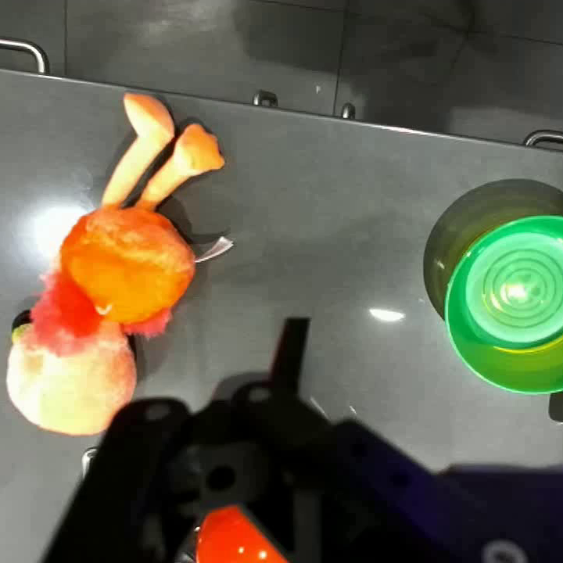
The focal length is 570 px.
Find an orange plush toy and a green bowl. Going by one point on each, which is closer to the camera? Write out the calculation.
Orange plush toy: pixel (120, 278), depth ≈ 35.2 cm
Green bowl: pixel (540, 294), depth ≈ 41.1 cm
Depths: 35.2 < 41.1
Answer: orange plush toy
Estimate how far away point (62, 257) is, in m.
0.361
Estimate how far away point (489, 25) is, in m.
1.271
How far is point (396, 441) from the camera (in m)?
0.456
